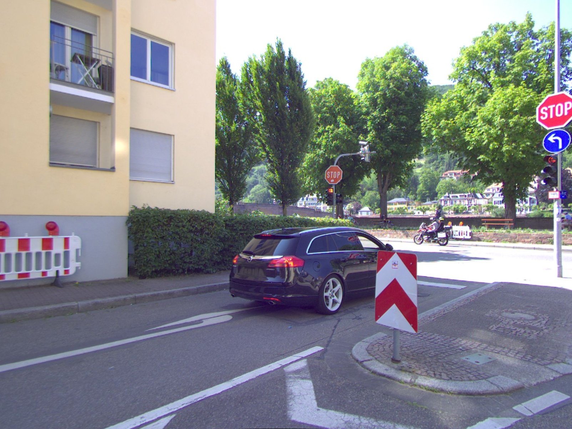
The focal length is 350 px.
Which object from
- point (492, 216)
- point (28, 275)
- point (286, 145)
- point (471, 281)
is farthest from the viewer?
point (492, 216)

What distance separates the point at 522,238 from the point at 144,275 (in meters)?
23.9

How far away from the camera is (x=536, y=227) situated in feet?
82.0

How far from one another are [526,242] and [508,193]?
9148mm

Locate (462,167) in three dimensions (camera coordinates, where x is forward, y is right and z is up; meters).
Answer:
(31.29, 15.61, 3.99)

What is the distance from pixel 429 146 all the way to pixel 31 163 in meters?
28.3

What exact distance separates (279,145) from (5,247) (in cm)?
1295

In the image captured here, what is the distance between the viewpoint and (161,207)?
9.25m

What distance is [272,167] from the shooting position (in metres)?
18.9

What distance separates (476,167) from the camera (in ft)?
101

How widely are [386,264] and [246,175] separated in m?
20.1

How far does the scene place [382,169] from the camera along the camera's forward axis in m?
35.3

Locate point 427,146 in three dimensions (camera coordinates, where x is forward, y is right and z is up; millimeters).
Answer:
(29995, 11948, 5535)

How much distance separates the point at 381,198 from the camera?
1422 inches

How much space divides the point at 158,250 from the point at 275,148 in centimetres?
1120

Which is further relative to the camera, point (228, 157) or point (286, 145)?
point (228, 157)

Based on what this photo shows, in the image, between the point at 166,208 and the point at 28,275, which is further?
the point at 166,208

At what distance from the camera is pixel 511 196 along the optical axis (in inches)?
1103

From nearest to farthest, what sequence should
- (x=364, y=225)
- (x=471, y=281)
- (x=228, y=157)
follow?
(x=471, y=281) < (x=228, y=157) < (x=364, y=225)

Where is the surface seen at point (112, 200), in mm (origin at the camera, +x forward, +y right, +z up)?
(8545, -4230, 327)

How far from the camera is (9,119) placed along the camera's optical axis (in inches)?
283

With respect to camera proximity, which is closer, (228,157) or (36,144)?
(36,144)

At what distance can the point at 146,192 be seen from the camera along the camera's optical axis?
1041 centimetres
